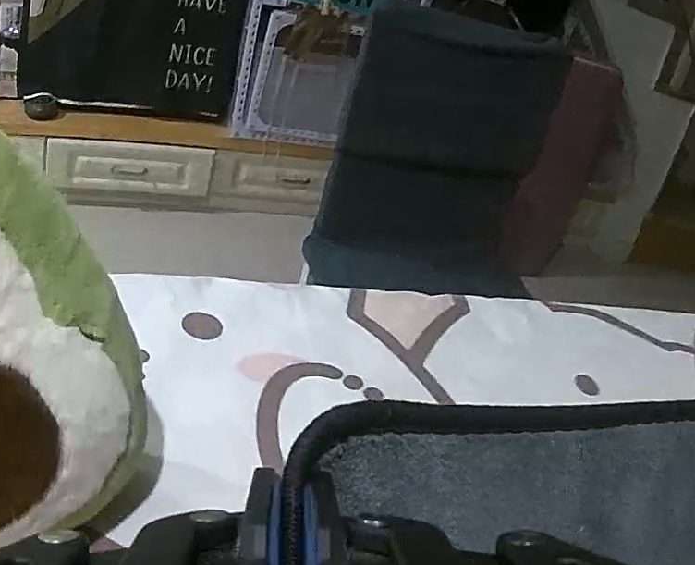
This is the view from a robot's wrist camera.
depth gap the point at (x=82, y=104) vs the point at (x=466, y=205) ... 60 cm
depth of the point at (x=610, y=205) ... 239 cm
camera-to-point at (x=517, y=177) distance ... 122 cm
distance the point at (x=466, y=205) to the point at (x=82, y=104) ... 119 cm
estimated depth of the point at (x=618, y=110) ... 215 cm
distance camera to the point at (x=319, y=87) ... 188 cm
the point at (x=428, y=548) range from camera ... 9 cm
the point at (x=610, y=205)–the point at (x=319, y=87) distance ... 118 cm
